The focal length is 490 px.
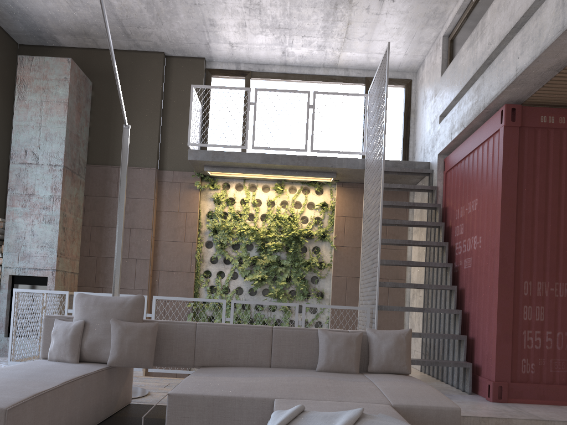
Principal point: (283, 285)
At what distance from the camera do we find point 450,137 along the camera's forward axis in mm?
6455

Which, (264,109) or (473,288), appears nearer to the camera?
(473,288)

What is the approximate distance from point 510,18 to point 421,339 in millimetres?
4207

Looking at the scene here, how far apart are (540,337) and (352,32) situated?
5.17 meters

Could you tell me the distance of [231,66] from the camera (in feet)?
27.6

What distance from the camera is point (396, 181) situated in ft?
25.9

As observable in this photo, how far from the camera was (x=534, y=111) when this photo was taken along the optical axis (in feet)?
16.7

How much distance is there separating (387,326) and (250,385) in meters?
5.34

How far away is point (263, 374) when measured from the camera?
352cm

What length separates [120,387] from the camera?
3916 mm

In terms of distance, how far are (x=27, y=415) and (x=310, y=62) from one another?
7506mm

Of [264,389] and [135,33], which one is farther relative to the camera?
[135,33]

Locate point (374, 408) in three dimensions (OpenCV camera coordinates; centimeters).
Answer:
(48, 66, 260)

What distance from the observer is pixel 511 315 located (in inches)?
196

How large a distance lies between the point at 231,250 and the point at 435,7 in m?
4.65

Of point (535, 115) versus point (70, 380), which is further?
point (535, 115)

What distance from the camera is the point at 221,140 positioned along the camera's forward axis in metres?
8.37

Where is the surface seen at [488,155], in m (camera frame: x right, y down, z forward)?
(2.31, -1.48, 5.49)

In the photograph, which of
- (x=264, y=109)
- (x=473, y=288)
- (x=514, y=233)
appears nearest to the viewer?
(x=514, y=233)

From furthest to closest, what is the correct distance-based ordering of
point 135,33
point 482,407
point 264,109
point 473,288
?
point 264,109 → point 135,33 → point 473,288 → point 482,407

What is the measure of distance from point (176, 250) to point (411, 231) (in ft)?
12.9

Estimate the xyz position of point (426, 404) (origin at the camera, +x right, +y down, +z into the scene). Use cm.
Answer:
(82, 69, 281)

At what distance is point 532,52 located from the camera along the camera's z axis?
14.2 feet
